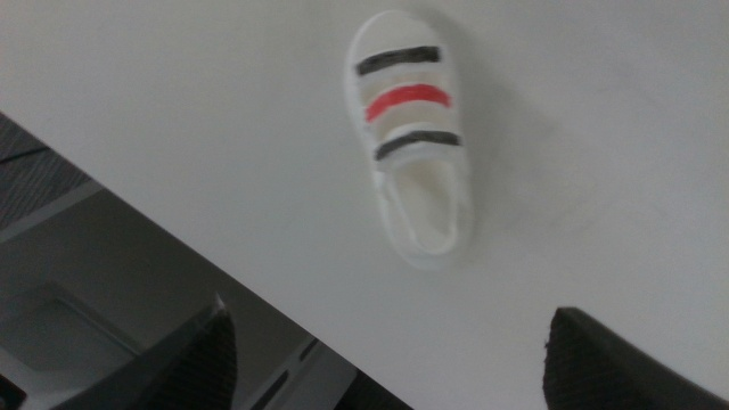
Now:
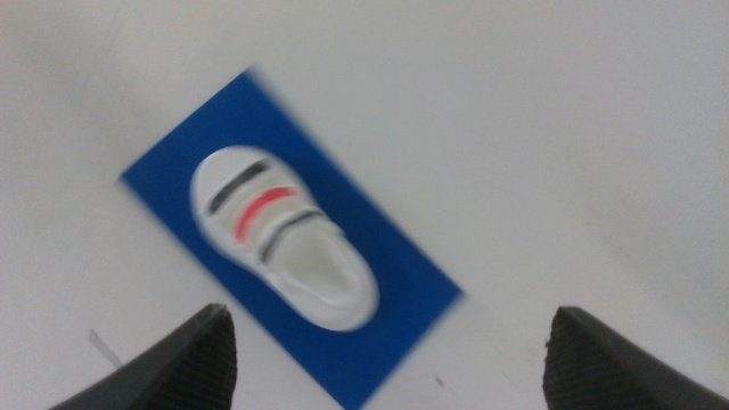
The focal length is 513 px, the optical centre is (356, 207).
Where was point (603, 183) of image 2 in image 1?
out of view
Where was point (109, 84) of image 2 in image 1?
out of view
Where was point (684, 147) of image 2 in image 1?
out of view
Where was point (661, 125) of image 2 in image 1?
out of view
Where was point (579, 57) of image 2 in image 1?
out of view
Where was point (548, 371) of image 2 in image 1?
on the gripper
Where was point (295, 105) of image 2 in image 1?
out of view
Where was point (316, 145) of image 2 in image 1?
out of view
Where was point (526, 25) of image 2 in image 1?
out of view
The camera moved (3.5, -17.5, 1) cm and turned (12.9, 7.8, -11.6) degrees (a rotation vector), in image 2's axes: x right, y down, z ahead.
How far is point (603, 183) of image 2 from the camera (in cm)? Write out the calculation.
Match in image 1: out of view, so can't triangulate
Depth ≈ 33.3 cm
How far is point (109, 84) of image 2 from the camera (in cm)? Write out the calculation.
Match in image 1: out of view, so can't triangulate
Depth ≈ 29.6 cm
